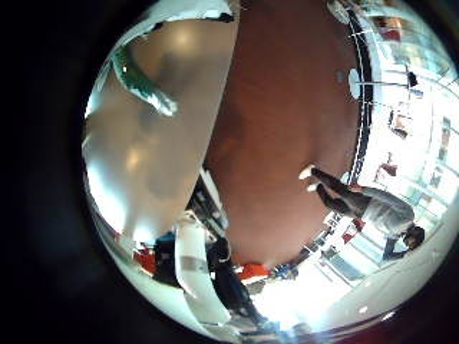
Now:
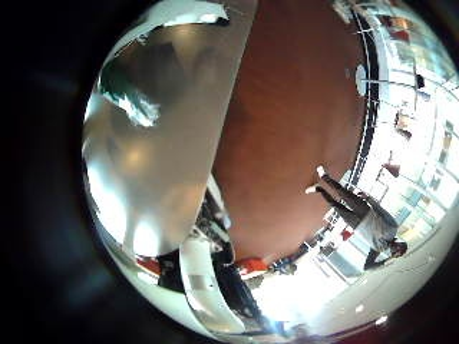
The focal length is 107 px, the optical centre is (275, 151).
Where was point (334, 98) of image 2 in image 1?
[328, 101]
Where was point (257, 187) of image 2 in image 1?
[255, 189]
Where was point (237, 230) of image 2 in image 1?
[237, 233]
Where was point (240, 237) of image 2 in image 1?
[240, 240]
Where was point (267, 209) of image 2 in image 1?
[266, 212]
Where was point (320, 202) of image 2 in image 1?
[319, 205]
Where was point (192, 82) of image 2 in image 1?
[196, 90]
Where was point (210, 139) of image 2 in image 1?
[206, 125]
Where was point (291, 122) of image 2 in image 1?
[286, 126]
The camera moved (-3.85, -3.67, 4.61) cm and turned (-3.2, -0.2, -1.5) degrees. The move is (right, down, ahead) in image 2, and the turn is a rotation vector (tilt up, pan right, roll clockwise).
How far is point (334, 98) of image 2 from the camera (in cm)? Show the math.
Match in image 1: (328, 101)
Lens distortion: too large to triangulate
Depth ~ 130.3 cm
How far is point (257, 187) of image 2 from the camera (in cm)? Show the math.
Match in image 1: (255, 189)
Lens distortion: small
With the camera's turn undone = (255, 189) rotated by (3.2, 0.2, 1.5) degrees = (255, 182)
Shift in y = 182 - 187 = -5 px, too small to triangulate
Depth ~ 120.1 cm
